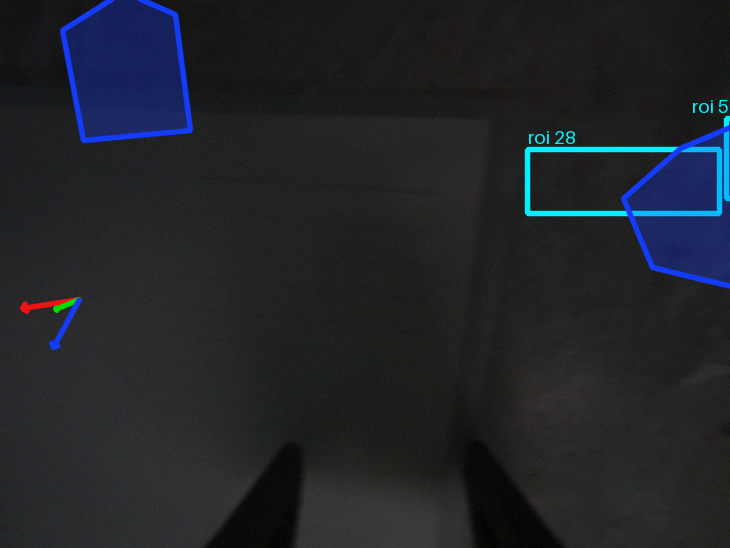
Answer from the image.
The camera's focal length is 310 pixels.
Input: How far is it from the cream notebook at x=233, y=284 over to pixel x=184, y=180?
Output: 1.3 inches.
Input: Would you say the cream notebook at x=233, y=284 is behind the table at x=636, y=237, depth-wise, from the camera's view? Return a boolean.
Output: True
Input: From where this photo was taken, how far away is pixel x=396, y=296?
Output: 3.5 inches.
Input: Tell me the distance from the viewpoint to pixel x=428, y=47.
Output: 3.0 inches.
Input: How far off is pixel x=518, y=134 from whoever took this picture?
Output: 3.0 inches.
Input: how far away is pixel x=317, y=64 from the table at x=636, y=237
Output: 3.7 inches.
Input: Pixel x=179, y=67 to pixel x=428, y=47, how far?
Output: 2.8 inches.
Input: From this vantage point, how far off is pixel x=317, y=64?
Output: 3.3 inches.
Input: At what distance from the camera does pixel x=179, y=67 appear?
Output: 3.6 inches.
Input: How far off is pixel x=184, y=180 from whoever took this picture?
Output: 3.7 inches.
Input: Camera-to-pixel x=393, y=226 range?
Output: 3.4 inches.
